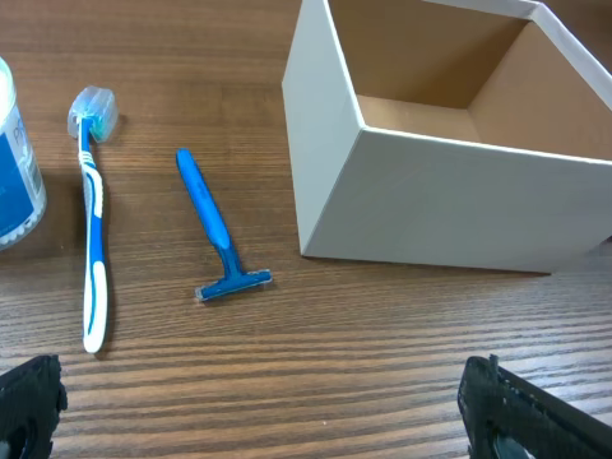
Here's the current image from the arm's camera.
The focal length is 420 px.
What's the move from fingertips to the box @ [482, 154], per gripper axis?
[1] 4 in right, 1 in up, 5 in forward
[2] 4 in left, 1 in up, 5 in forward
[1] 4 in right, 1 in up, 5 in forward
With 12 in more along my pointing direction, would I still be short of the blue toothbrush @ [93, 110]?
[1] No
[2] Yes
[1] No
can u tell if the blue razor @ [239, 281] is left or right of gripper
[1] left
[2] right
[1] left
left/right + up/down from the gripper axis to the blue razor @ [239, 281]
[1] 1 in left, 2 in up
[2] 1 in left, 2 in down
[2] 1 in left, 2 in down
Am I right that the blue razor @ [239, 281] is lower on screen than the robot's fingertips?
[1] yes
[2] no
[2] no
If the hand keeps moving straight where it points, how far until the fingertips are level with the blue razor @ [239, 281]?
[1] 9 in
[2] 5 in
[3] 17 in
[2] 5 in
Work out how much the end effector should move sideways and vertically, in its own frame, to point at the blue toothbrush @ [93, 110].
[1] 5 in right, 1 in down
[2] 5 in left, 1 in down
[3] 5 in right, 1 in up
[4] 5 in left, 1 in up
[4] 5 in left, 1 in up
